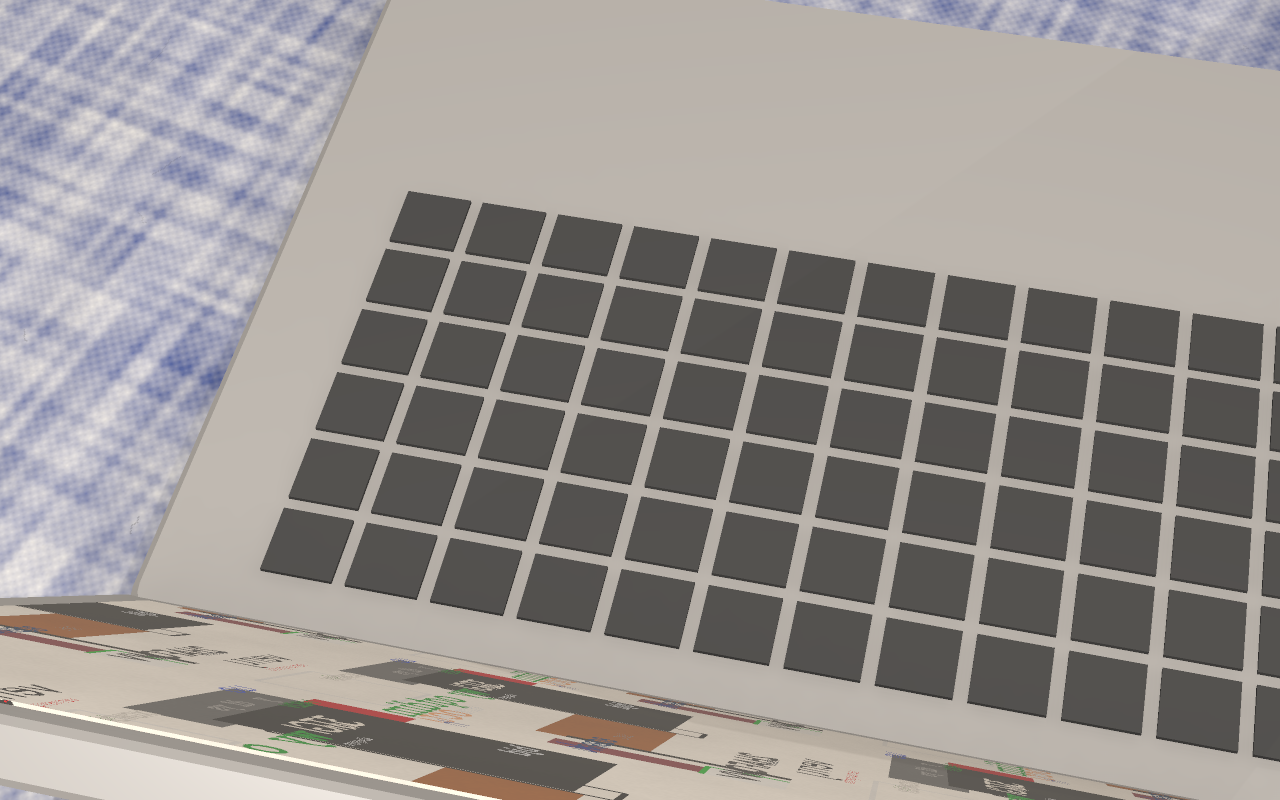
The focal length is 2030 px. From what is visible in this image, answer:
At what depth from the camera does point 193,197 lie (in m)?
0.518

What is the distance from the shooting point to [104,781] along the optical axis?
231mm

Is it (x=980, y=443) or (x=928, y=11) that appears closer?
(x=980, y=443)

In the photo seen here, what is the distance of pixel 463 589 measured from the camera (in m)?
0.432

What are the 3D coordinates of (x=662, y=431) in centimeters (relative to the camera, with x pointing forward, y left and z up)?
(45.5, -0.5, -0.7)

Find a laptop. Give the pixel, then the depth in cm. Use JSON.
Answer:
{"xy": [720, 435], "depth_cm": 45.6}

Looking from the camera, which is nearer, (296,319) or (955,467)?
(955,467)

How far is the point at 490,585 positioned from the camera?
1.419 ft

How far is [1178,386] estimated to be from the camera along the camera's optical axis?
0.460 meters

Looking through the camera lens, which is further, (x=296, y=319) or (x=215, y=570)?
(x=296, y=319)

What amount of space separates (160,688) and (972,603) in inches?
7.91

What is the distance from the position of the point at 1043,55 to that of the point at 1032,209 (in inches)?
2.10

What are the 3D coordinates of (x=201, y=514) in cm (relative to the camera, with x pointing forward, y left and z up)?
(44.6, 9.6, -2.5)

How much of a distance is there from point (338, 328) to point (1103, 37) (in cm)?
22.1

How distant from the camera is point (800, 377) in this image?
465mm

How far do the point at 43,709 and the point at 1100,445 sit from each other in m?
0.272

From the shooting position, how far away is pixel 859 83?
0.520 meters

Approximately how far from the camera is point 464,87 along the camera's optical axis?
1.713 ft
